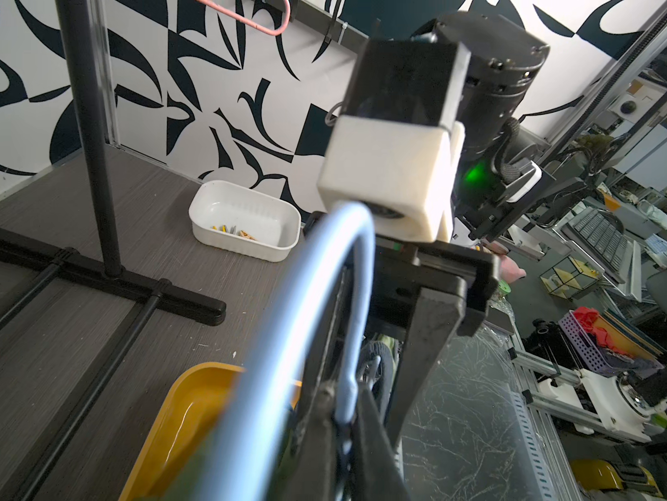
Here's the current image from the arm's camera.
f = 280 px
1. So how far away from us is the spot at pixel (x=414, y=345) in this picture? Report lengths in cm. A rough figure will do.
Approximately 12 cm.
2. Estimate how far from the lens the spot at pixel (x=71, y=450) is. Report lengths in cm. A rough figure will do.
About 38 cm.
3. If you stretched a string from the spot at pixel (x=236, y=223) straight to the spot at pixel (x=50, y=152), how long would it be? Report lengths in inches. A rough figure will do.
Around 16 in, point to point.
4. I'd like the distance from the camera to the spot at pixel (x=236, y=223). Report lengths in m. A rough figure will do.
Maybe 0.73 m.
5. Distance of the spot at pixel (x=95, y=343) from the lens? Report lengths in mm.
The spot at pixel (x=95, y=343) sits about 453 mm away.
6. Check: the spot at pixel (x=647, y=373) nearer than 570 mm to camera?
no
